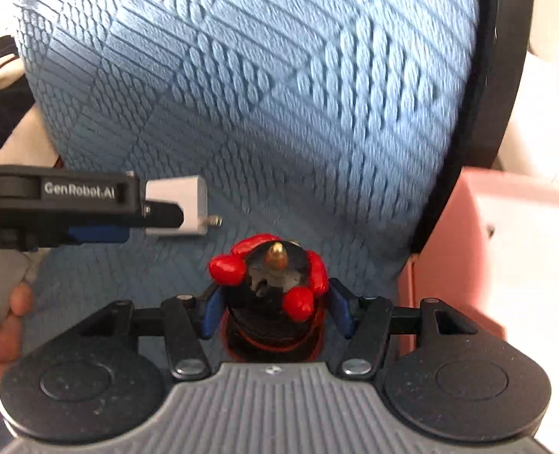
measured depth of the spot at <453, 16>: 8.1 cm.
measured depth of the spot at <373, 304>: 9.0 cm.
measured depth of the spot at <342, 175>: 18.3 cm.
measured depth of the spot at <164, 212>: 15.9 cm.
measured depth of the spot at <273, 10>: 11.2 cm.
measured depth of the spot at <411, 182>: 15.9 cm.
